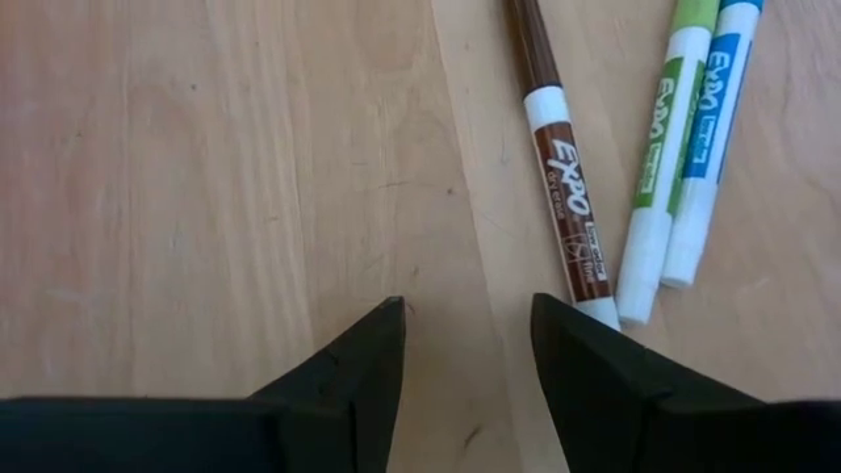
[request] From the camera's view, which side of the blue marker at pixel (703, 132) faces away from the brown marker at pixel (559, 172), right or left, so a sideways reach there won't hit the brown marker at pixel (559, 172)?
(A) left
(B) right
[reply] (B)
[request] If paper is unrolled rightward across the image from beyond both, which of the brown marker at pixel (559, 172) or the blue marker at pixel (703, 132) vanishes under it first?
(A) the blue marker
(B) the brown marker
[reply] (B)
